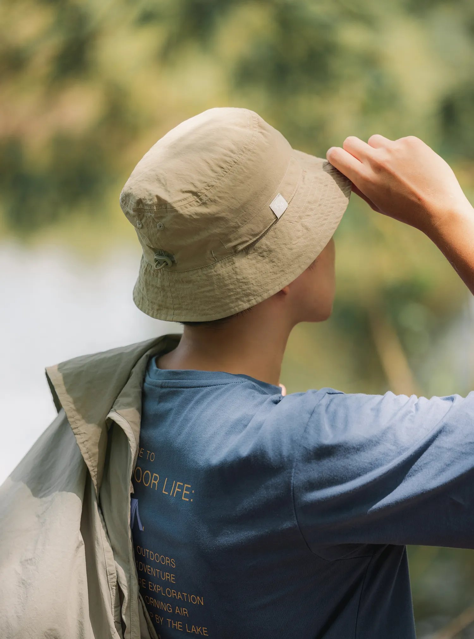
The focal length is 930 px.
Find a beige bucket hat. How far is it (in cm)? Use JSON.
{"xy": [227, 215], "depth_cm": 105.6}
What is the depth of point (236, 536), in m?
0.991
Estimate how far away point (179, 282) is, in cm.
110.1
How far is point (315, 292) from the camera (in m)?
1.157
